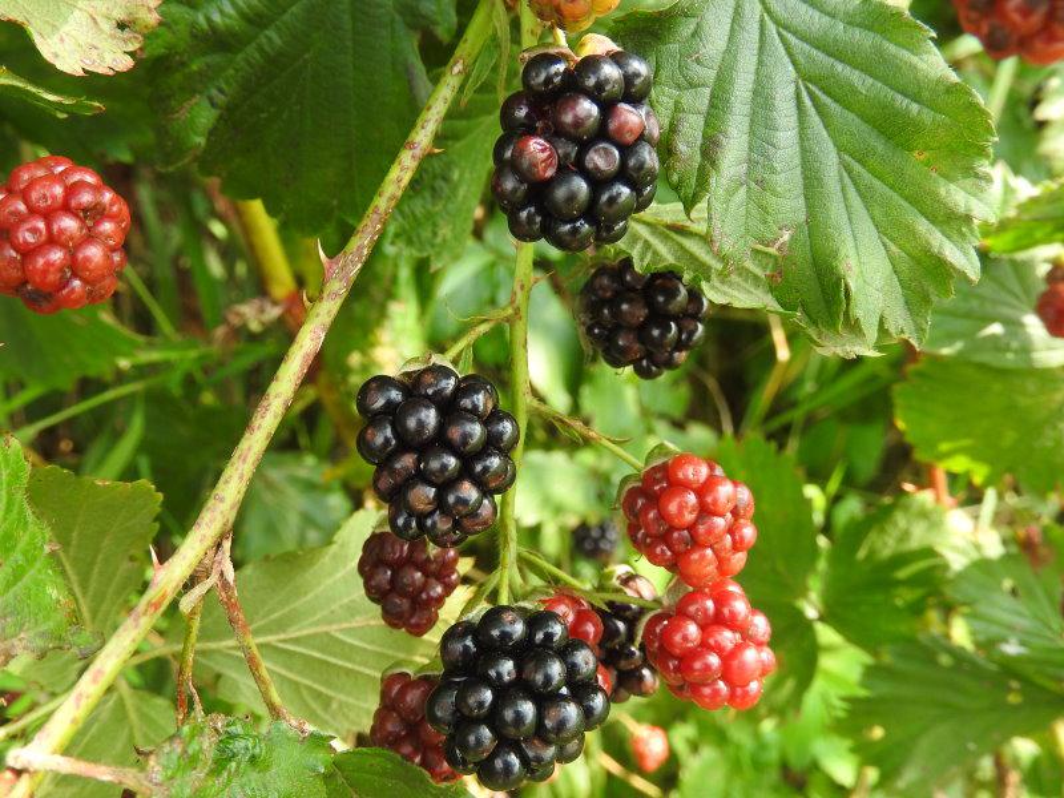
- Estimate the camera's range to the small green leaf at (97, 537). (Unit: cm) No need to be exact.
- 19cm
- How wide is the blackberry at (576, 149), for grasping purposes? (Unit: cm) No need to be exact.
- 2cm
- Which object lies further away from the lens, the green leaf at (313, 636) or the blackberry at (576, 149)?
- the green leaf
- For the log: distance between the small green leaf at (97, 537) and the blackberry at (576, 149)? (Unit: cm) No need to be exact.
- 9cm
